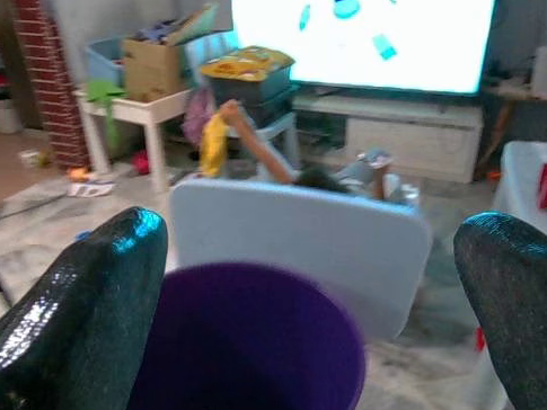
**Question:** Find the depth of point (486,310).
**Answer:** Roughly 9.0 cm

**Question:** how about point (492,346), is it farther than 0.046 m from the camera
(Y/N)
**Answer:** Y

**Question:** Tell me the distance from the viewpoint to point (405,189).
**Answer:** Roughly 126.9 cm

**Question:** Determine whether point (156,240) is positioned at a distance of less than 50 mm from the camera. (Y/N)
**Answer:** N

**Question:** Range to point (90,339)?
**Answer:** Roughly 6.3 cm

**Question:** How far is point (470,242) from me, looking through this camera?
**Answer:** Roughly 9.6 cm

